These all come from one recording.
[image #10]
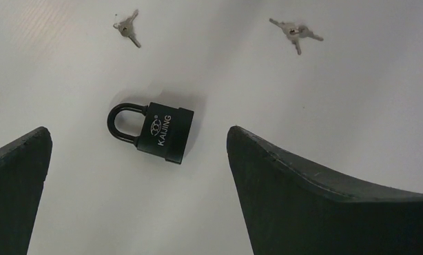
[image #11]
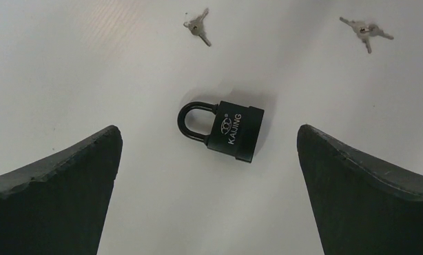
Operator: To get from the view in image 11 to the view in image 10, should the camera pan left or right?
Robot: right
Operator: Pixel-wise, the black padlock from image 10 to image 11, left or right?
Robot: right
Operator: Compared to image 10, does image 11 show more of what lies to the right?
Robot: no
